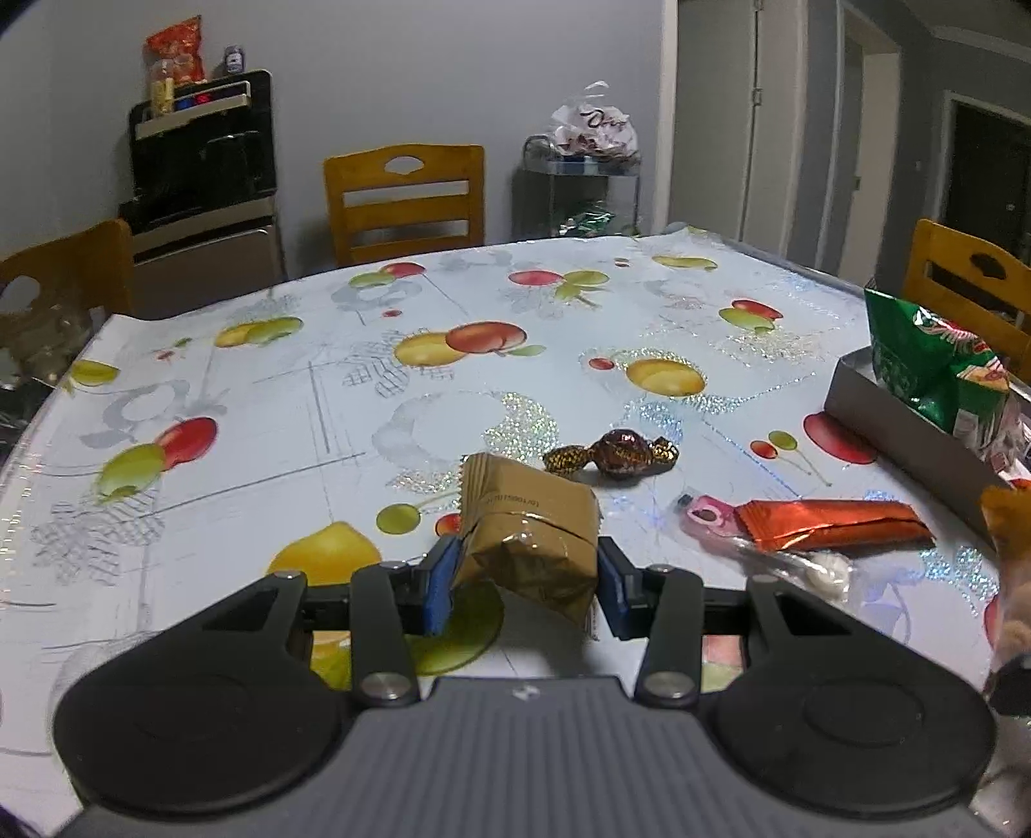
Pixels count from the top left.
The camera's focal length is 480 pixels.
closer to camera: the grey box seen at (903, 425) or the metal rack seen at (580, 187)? grey box
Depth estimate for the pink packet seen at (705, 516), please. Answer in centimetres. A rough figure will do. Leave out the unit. 20
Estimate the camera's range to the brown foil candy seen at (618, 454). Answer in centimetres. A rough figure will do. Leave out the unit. 21
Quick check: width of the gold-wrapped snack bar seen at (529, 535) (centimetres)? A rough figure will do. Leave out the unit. 4
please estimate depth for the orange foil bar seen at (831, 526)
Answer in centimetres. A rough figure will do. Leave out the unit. 17
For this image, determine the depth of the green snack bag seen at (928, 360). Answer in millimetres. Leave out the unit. 199
